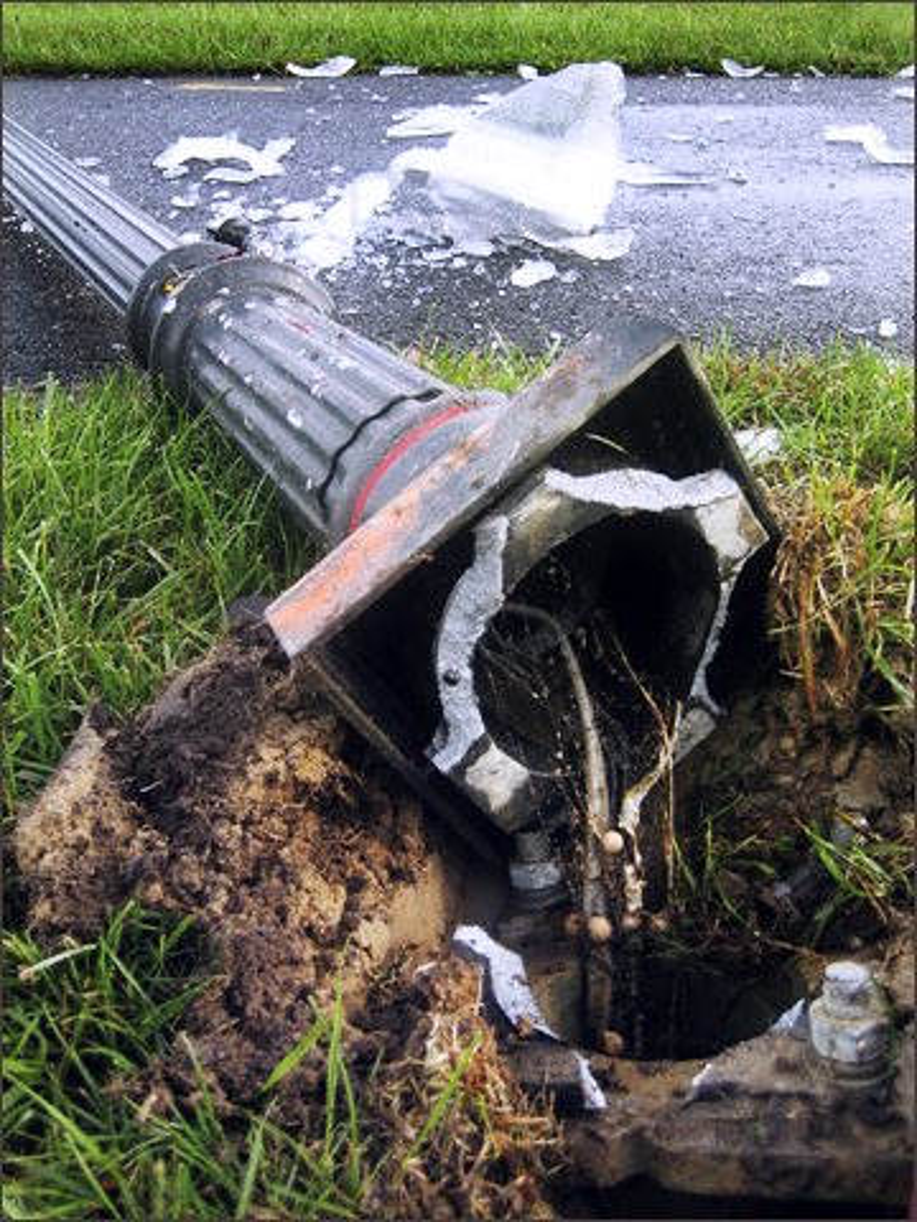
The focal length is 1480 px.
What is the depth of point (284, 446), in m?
1.24
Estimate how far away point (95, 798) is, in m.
1.03
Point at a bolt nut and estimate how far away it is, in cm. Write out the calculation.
Pixel: (852, 1024)
Edges: (841, 963), (862, 1083)
Apparent span = sqrt((862 - 841)^2 + (1083 - 963)^2) = 122 px
True span: about 7.5 cm
Depth = focal length * true span / apparent span = 1480 * 7.5 / 122 = 91.0 cm
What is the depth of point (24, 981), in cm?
95.7
